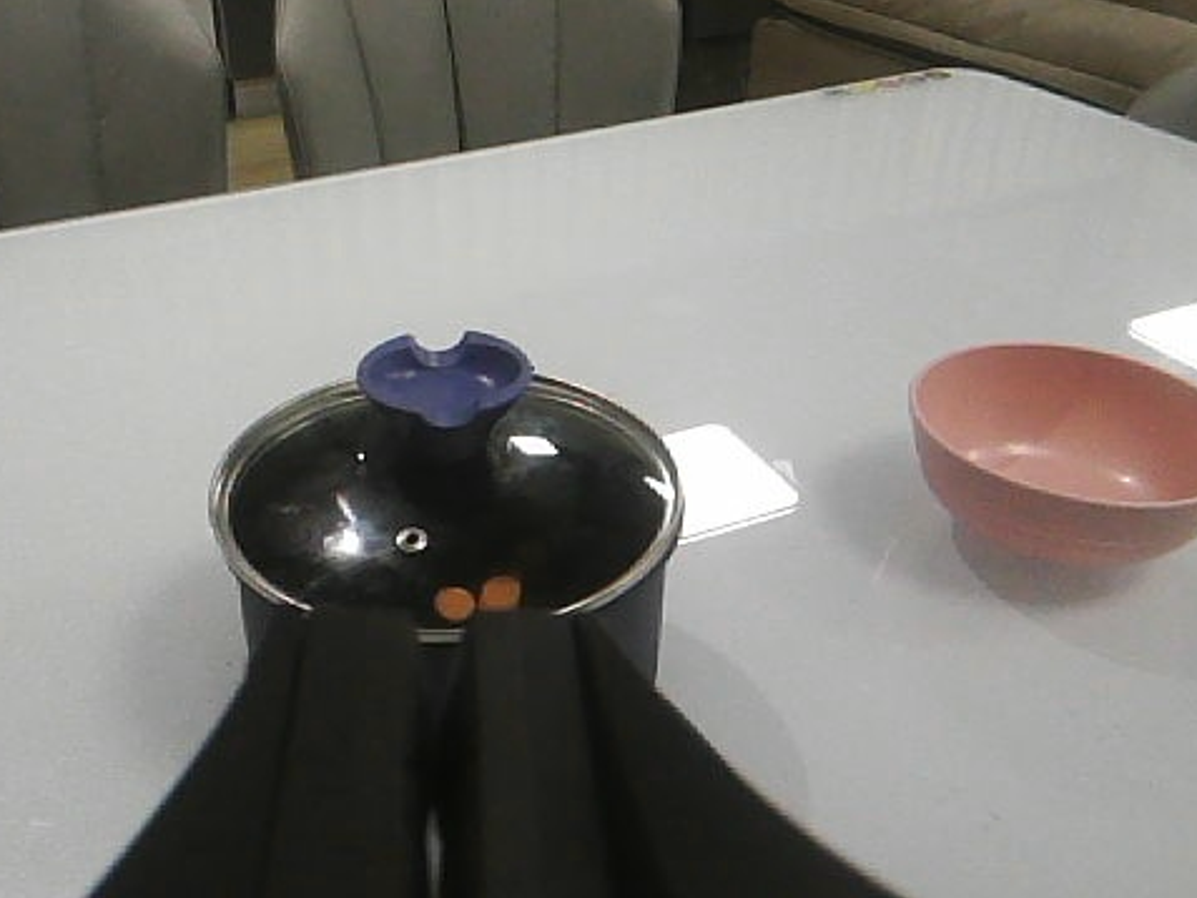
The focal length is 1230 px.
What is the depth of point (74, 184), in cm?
132.1
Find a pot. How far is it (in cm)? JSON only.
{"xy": [450, 485], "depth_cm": 43.1}
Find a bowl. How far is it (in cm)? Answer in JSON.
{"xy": [1080, 457], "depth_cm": 57.8}
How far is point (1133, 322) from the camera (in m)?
0.728
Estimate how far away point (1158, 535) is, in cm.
48.4
